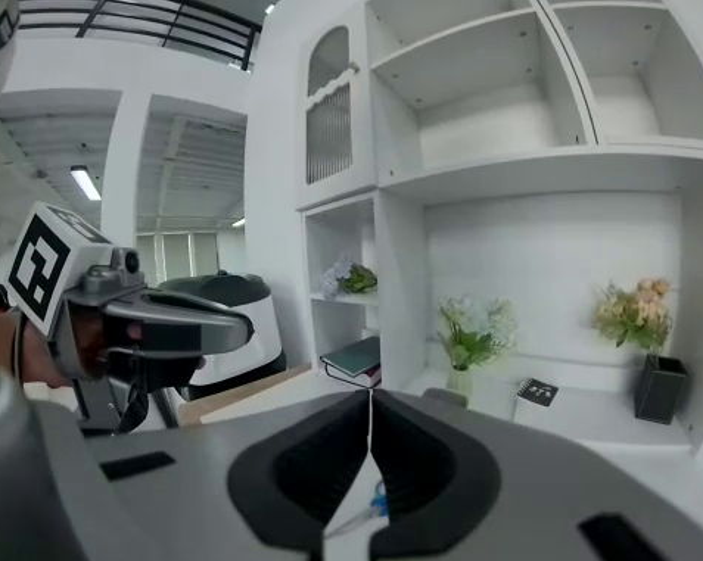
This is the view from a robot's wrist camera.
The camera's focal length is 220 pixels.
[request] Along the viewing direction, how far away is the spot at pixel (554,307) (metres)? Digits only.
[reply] 0.422
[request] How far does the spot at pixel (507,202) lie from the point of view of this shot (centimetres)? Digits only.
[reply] 47.9
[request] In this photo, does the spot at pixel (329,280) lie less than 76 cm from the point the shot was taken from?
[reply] Yes.
